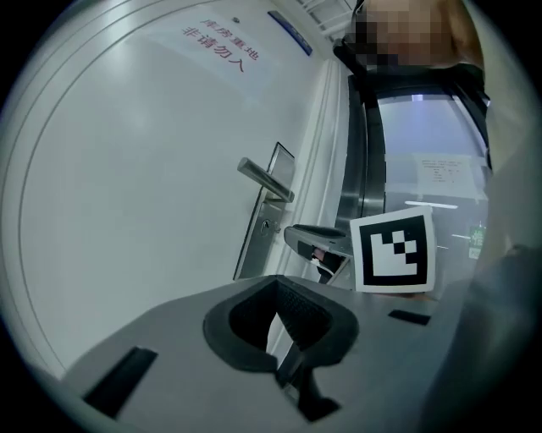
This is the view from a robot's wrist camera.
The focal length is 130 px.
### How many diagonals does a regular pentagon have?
A regular pentagon has five diagonals.

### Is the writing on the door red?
Yes, it's red.

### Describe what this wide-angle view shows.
A white door with a metal lever handle and red Chinese lettering fills the left side of the view. To the right are a glass panel with a sheet of paper on it and a square black-and-white marker. Grey and black parts of a gripper take up the bottom, and part of a person with a blurred-out face is at the upper right.

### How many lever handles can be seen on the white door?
There is one lever handle on the door.

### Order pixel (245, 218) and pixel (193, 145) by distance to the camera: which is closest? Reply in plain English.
Of the two, pixel (245, 218) and pixel (193, 145), the one nearest the camera is pixel (193, 145).

